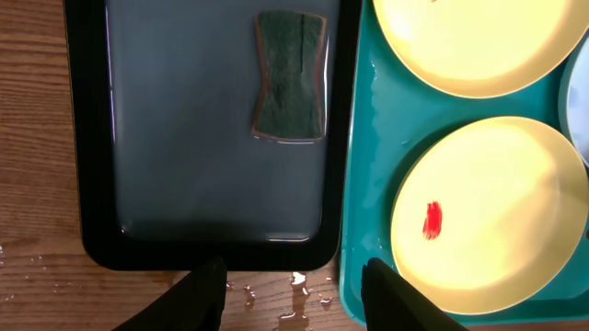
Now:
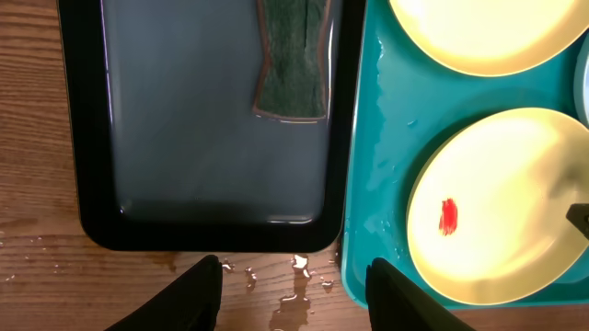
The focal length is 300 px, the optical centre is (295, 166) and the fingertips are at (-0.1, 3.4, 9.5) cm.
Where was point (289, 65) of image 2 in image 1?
[286, 89]
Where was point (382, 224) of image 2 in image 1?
[378, 241]
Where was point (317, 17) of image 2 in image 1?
[312, 44]
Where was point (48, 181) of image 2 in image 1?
[51, 201]
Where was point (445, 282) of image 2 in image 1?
[430, 289]
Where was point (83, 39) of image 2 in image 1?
[89, 64]
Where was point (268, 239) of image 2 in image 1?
[267, 256]
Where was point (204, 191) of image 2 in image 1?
[203, 210]
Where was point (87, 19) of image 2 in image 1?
[94, 45]
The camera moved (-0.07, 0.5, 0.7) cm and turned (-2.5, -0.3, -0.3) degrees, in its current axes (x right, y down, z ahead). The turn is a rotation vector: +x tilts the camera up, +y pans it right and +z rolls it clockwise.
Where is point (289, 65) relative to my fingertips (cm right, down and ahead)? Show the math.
In image 1: (286, 89)
Lens distortion: small
Corrected for the turn = (286, 89) rotated by (2.5, 0.3, 0.3) degrees = (288, 75)
Disparity in y = 75 - 65 = 10 px
Pixels from centre = 75 - 166 = -91 px
Depth = (focal length * move down - pixels from centre * move ahead) / disparity = (300 * 0.5 - (-91) * 0.7) / 10 = (150 - (-63.7)) / 10 = 213.7 / 10 = 21.4 cm
Right of the camera = (x - centre x) * depth / focal length = (289 - 295) * 21.4 / 300 = -0.4 cm
Down from the camera = (y - centre y) * depth / focal length = (65 - 166) * 21.4 / 300 = -7.2 cm
Offset = (right, down, depth) - fingertips = (-0.4, -7.2, 21.4) - (-0.1, 3.4, 9.5) = (-0.3, -10.6, 11.9) cm
Between the fingers? no
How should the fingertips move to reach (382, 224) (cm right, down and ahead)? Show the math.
In image 1: (378, 241)
Lens distortion: small
Corrected for the turn = (378, 241) rotated by (2.5, 0.3, 0.3) degrees = (379, 228)
Disparity in y = 228 - 224 = 4 px, too small to triangulate
Depth ≈ 27.4 cm
Right of the camera = (x - centre x) * depth / focal length = (382 - 295) * 27.4 / 300 = 7.9 cm
Down from the camera = (y - centre y) * depth / focal length = (224 - 166) * 27.4 / 300 = 5.3 cm
Offset = (right, down, depth) - fingertips = (7.9, 5.3, 27.4) - (-0.1, 3.4, 9.5) = (8.0, 1.9, 17.9) cm
Between the fingers? no
